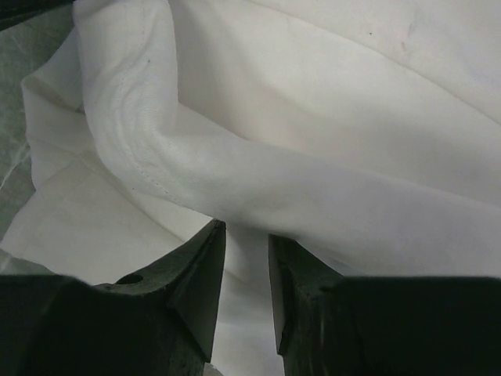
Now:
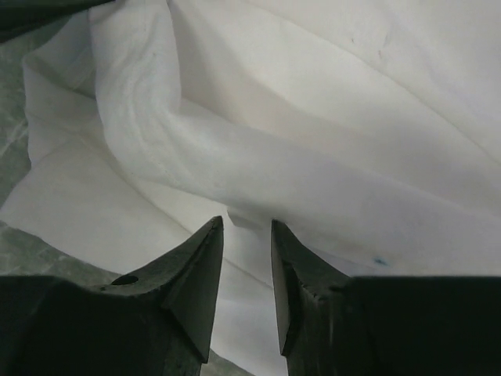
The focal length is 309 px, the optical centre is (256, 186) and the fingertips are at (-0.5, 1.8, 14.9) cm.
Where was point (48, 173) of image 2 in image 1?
[50, 198]
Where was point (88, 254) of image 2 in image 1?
[92, 280]
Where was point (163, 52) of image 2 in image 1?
[159, 59]
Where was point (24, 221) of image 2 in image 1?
[27, 249]
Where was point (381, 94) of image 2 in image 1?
[406, 91]
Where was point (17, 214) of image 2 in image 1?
[20, 242]
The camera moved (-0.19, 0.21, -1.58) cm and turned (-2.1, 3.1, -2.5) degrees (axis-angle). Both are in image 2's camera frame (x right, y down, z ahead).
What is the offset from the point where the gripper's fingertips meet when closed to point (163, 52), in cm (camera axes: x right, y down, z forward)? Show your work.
Same point in image 1: (159, 59)
Lens distortion: small
Corrected for the turn = (159, 59) rotated by (2.1, -3.1, 2.5) degrees = (145, 38)
Disparity in x = 145 − 163 = -18 px
Pixels from centre = 145 − 256 = -111 px
Depth = (focal length × move right − pixels from centre × move ahead) / disparity = (309 × (-0.19) − (-111) × (-1.58)) / (-18) = (-58.71 − 175.38) / (-18) = -234.09 / (-18) = 13.0 cm
Right of the camera = (x − centre x) × depth / focal length = (163 − 256) × 13.0 / 309 = -3.9 cm
Down from the camera = (y − centre y) × depth / focal length = (52 − 186) × 13.0 / 309 = -5.6 cm
Offset = (right, down, depth) − fingertips = (-3.9, -5.6, 13.0) − (-0.5, 1.8, 14.9) = (-3.4, -7.4, -1.9) cm
Would the fingertips close on that exact spot? no
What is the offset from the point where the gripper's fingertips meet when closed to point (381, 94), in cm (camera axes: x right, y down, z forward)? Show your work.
Same point in image 1: (406, 91)
Lens distortion: small
Corrected for the turn = (406, 91) rotated by (2.1, -3.1, 2.5) degrees = (392, 87)
Disparity in x = 392 − 381 = 11 px
Pixels from centre = 392 − 256 = 136 px
Depth = (focal length × move right − pixels from centre × move ahead) / disparity = (309 × (-0.19) − 136 × (-1.58)) / 11 = (-58.71 − (-214.88)) / 11 = 156.17 / 11 = 14.2 cm
Right of the camera = (x − centre x) × depth / focal length = (381 − 256) × 14.2 / 309 = 5.7 cm
Down from the camera = (y − centre y) × depth / focal length = (94 − 186) × 14.2 / 309 = -4.2 cm
Offset = (right, down, depth) − fingertips = (5.7, -4.2, 14.2) − (-0.5, 1.8, 14.9) = (6.2, -6.0, -0.7) cm
Would the fingertips close on that exact spot? no
